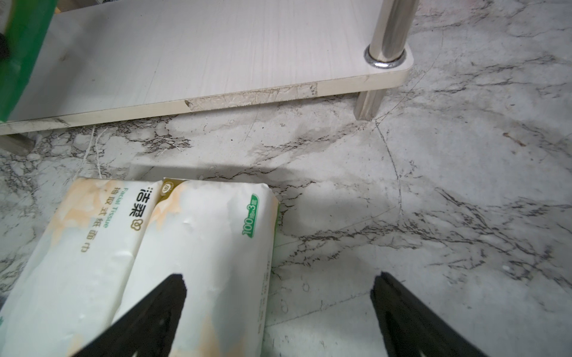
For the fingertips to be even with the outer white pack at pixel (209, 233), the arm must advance 3.9cm.
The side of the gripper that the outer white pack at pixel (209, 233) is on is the left.
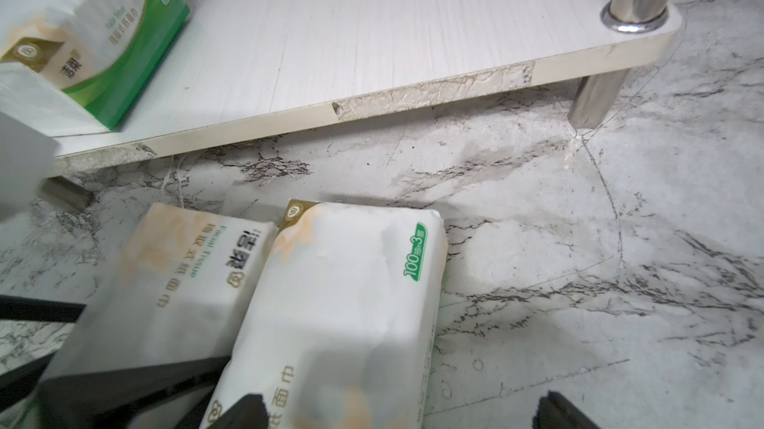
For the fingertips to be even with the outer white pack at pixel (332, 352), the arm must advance 2.7cm.
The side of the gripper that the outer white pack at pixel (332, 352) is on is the left.
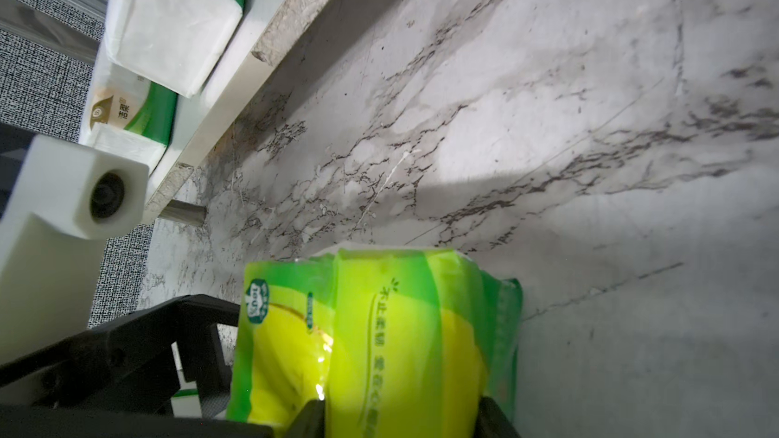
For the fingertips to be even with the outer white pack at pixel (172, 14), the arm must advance 15.5cm.
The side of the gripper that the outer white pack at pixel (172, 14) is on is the left.
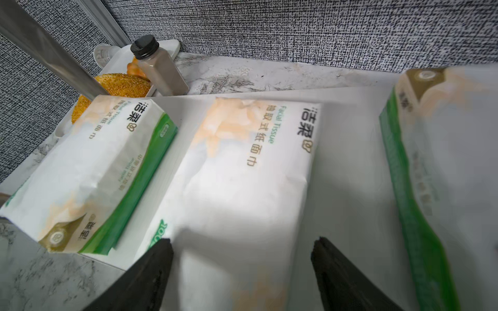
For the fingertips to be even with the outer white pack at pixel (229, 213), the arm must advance 1.0cm.
